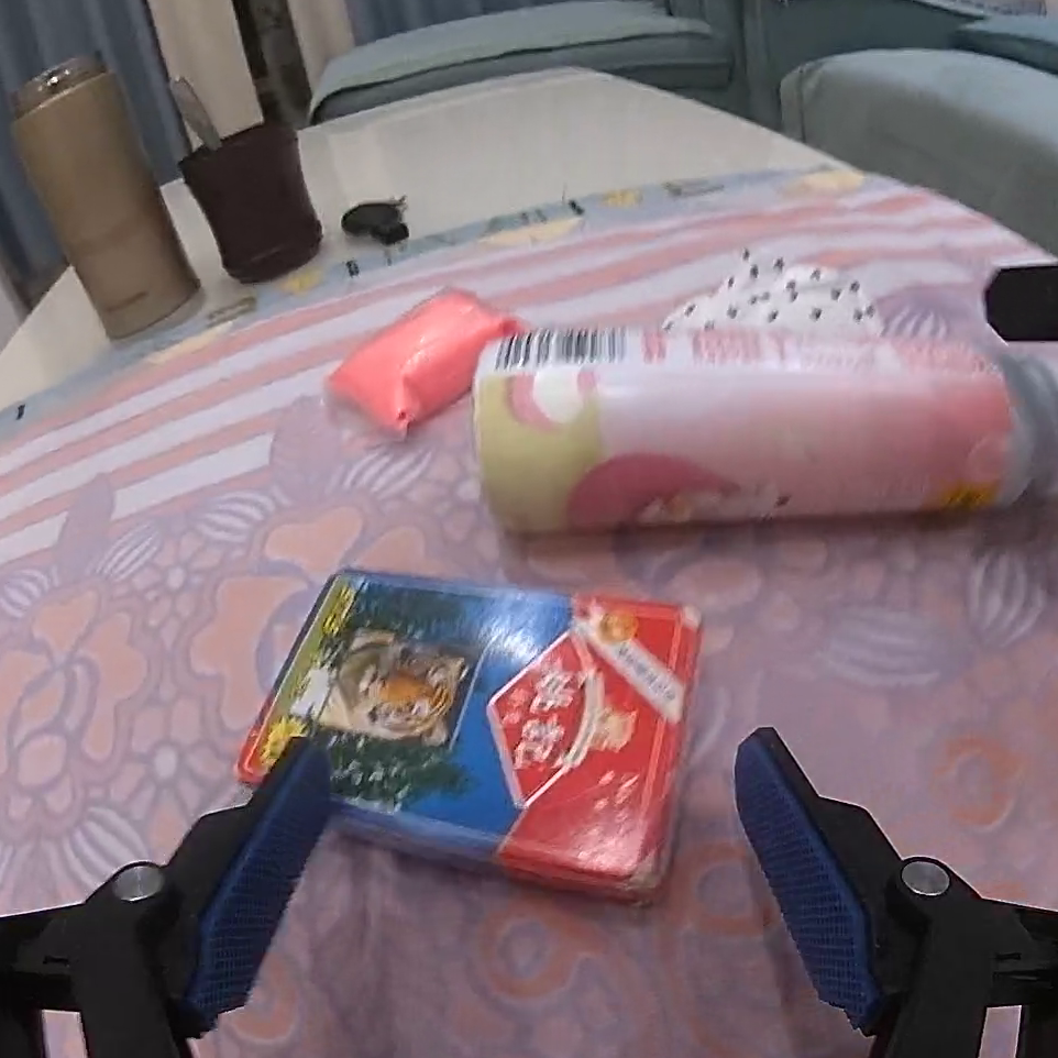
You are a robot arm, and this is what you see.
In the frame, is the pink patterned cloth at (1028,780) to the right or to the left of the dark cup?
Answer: Right.
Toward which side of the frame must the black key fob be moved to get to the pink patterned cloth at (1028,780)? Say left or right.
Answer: Right.
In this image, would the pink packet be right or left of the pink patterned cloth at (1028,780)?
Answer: Left.
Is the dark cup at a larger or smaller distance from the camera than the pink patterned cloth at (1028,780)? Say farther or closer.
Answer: Farther.
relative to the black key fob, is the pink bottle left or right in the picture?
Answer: Right.
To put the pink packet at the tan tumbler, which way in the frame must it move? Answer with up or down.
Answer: Up.
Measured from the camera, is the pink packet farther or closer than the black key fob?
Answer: Closer.
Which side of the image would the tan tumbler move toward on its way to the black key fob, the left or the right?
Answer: Right.
